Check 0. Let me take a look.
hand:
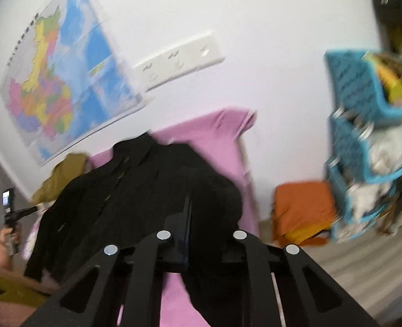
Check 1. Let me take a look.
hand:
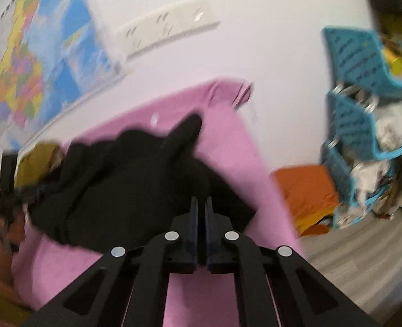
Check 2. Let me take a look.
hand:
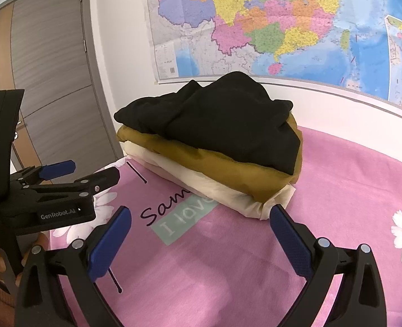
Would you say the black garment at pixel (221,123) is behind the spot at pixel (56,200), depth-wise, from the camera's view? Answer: yep
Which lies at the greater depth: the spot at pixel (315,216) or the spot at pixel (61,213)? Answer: spot at pixel (315,216)
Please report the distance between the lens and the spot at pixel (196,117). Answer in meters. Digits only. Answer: 0.24
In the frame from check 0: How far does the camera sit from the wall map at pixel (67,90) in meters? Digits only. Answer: 0.47
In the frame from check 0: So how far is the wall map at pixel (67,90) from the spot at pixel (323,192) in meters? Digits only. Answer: 1.10
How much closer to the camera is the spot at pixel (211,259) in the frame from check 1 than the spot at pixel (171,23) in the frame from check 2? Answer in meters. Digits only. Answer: 0.36
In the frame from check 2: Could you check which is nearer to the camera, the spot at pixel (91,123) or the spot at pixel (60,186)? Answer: spot at pixel (60,186)
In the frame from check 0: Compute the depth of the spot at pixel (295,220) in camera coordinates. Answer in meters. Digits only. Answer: 0.58
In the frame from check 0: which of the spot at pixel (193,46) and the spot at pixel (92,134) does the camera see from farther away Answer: spot at pixel (92,134)
